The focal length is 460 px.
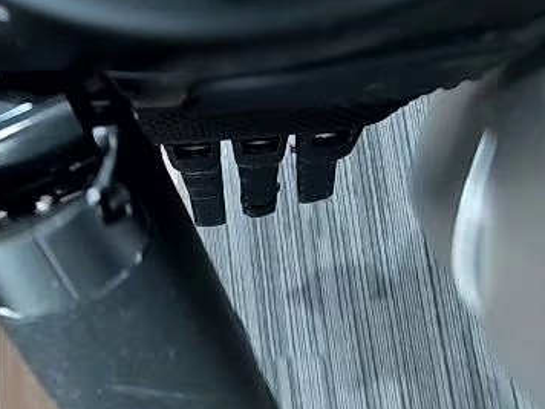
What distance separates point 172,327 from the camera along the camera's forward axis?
0.069m

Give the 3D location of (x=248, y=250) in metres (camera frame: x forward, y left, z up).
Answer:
(0.649, 0.034, -0.065)

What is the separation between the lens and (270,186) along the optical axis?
142 mm

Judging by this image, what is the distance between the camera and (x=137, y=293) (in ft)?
0.212

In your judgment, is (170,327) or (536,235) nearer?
(170,327)

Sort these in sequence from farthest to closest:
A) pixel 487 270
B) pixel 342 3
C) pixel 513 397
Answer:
pixel 513 397 > pixel 487 270 > pixel 342 3

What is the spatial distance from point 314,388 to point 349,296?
0.414ft

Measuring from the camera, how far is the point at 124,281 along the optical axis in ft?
0.207

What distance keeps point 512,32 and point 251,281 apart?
595mm

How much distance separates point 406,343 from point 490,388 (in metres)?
0.094

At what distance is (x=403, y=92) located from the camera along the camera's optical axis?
7.0cm

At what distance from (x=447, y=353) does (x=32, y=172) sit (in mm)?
571

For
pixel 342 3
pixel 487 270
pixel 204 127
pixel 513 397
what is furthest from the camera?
pixel 513 397

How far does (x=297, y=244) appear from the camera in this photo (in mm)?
630

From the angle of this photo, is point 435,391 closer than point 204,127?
No

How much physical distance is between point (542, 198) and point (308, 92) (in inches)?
2.08

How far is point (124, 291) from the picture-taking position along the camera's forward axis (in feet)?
0.209

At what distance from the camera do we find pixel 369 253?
0.599 metres

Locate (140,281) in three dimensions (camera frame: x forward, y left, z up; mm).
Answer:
(64, 19, -11)

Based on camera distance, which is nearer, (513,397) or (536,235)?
(536,235)

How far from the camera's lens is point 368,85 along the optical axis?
66 millimetres

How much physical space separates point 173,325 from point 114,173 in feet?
0.083

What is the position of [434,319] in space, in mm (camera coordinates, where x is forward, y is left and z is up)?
(563, -186, -136)
